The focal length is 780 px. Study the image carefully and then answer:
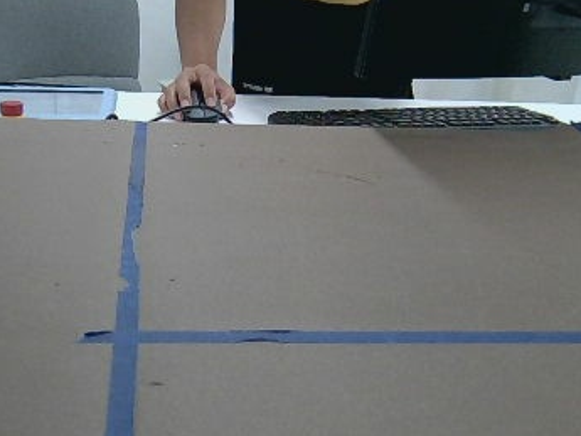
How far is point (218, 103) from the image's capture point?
118.9cm

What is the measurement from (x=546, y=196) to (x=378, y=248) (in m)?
0.180

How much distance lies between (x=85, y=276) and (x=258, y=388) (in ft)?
0.406

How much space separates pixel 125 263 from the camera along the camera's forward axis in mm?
389

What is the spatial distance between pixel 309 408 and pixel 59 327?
11.3cm

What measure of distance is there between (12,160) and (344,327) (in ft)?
1.024

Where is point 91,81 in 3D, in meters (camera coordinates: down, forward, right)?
(-0.373, 2.114, -0.541)

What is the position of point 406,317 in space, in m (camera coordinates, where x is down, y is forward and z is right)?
(0.046, 0.360, 0.053)

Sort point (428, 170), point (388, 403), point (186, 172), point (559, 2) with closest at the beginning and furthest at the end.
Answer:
point (388, 403), point (186, 172), point (428, 170), point (559, 2)

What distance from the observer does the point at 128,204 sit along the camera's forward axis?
0.477 metres

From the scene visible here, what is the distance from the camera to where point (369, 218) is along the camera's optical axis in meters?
0.489

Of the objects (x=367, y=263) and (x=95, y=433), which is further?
(x=367, y=263)

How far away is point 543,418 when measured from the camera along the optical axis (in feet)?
0.947

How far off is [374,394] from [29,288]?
6.57 inches

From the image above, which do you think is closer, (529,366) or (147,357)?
(147,357)

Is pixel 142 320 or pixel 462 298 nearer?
pixel 142 320

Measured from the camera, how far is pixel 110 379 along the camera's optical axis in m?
0.284

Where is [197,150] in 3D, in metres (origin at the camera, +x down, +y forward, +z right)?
(-0.053, 0.610, -0.073)

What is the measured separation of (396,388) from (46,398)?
0.131m

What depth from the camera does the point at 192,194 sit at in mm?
505

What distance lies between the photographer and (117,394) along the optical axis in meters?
0.275

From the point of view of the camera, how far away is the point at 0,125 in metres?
0.642

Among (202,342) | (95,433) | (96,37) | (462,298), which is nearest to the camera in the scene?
(95,433)
